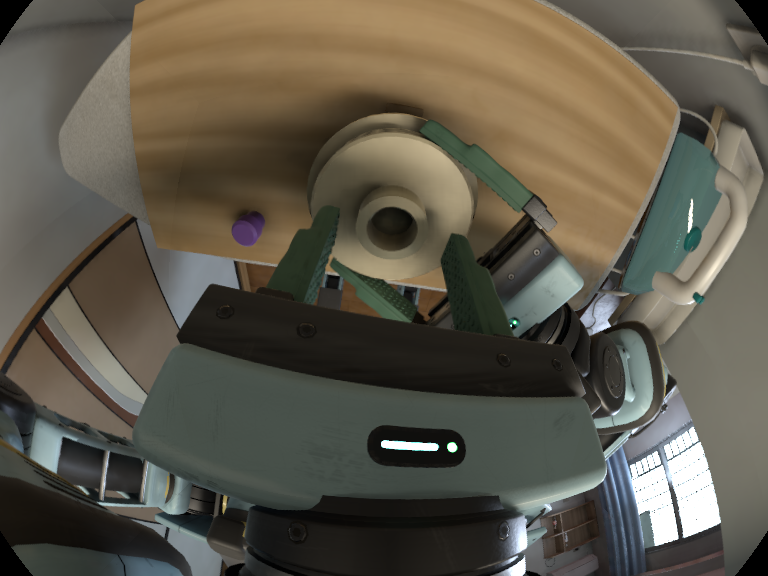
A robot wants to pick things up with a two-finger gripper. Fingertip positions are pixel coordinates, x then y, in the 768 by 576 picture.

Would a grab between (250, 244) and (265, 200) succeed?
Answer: Yes

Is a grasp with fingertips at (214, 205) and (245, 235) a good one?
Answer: No

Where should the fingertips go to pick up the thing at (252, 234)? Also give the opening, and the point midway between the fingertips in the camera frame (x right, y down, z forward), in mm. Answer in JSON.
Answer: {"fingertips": [[237, 206], [270, 237]], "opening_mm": 53, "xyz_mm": [-145, -74, 276]}

